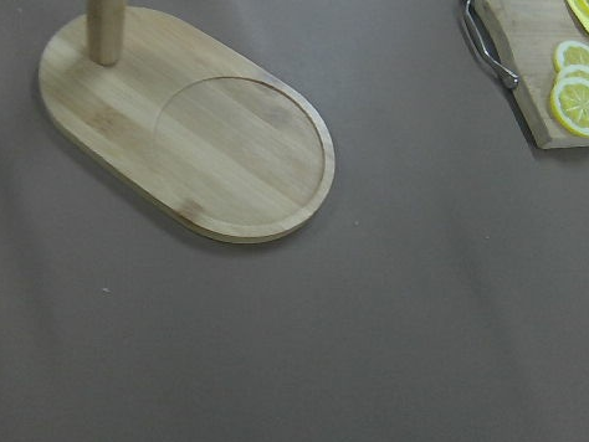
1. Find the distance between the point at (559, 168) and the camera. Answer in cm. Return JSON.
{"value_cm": 49}
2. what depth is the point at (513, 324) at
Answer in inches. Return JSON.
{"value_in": 16}
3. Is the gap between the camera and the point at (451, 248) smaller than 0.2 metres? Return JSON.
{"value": false}
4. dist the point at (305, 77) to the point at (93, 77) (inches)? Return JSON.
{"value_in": 6}
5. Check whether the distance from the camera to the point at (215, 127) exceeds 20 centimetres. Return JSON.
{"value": true}
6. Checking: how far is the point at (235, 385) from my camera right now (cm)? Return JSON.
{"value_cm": 33}
